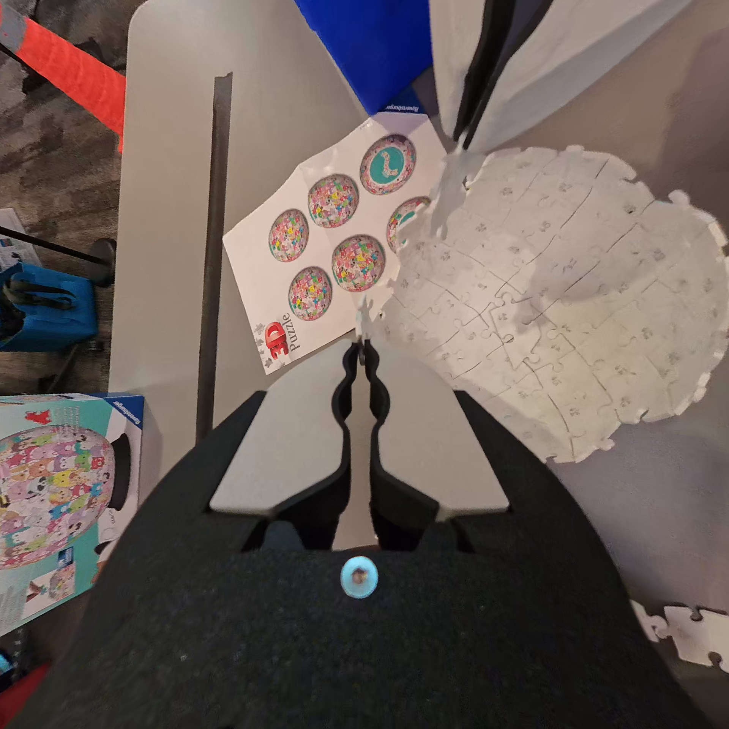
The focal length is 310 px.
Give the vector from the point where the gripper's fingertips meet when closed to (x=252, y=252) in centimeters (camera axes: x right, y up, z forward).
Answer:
(-10.4, 9.6, 14.5)

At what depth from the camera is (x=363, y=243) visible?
0.241 m

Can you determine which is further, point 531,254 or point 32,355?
point 32,355

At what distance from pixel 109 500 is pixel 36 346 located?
1.848m

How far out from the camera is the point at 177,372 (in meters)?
0.326

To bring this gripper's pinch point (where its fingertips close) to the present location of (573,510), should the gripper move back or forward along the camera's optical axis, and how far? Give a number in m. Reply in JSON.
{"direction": "back", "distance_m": 0.081}

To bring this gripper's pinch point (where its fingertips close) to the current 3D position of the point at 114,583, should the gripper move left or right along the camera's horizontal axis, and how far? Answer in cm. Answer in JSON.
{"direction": "left", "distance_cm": 4.1}

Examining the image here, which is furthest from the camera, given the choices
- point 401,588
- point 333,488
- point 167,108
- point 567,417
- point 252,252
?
point 167,108

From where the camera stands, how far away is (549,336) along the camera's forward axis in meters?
0.173

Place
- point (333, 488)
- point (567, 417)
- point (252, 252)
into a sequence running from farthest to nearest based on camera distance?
point (252, 252) → point (567, 417) → point (333, 488)

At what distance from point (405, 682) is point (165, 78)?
52.8 centimetres

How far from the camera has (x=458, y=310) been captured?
0.189 metres

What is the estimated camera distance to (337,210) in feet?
0.819

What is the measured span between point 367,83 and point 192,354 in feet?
0.913

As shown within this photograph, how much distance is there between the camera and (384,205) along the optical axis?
0.235 metres

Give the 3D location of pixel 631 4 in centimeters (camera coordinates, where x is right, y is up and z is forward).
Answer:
(4.6, 6.2, 5.3)

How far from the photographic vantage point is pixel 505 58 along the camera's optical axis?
0.218 ft

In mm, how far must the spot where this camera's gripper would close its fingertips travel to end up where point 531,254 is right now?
102

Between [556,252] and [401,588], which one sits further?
[556,252]

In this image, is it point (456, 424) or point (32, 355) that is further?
point (32, 355)

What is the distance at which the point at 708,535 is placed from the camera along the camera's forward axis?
6.21 inches

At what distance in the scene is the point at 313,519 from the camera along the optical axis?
7.0 cm

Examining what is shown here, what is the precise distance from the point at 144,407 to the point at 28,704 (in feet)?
1.208

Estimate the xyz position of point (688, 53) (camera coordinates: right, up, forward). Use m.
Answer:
(0.176, 0.169, 0.166)

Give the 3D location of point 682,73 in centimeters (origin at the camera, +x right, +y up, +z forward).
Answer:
(17.4, 15.9, 16.7)

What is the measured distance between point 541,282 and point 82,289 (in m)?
2.000

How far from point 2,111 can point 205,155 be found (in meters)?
3.220
